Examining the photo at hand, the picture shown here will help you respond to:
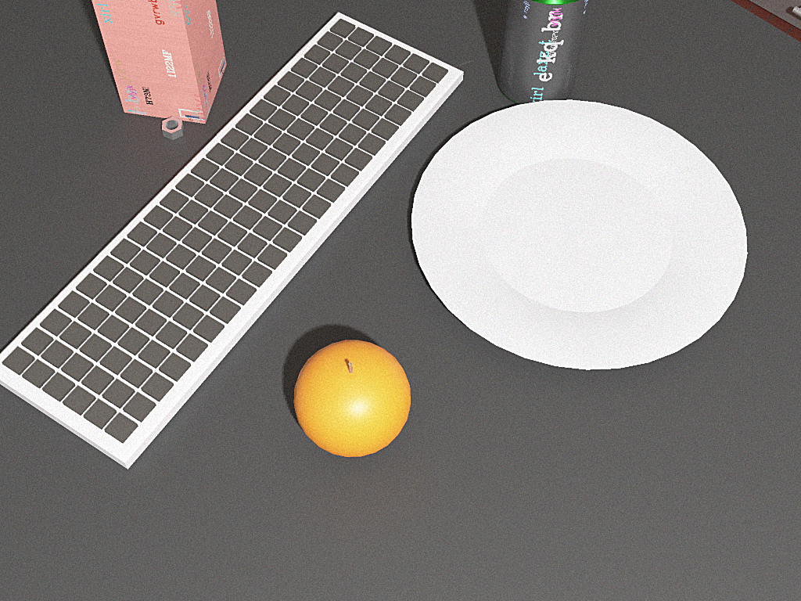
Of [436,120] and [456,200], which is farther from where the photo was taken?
[436,120]

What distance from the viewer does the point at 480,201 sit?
88.3cm

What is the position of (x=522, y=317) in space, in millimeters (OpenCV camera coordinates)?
(89, 12, 819)

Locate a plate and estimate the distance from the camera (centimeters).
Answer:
(579,234), 86.9 centimeters

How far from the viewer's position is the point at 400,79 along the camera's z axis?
93.8 cm

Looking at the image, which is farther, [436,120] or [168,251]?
[436,120]

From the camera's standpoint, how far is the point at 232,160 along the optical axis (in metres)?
0.89

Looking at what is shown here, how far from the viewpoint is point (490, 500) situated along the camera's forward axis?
752mm

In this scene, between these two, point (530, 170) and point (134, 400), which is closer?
point (134, 400)

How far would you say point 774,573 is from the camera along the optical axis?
0.73 meters

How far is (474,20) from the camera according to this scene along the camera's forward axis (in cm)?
100.1

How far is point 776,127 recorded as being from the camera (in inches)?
36.82

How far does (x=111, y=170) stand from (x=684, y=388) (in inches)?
18.83

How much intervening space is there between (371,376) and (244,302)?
142 millimetres

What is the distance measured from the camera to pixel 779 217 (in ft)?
2.90

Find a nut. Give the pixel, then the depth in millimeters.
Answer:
(171,124), 927 millimeters

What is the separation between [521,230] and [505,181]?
0.164 feet

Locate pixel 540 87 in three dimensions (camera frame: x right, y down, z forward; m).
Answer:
(0.115, -0.175, 0.918)

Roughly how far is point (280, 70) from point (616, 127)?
285 millimetres
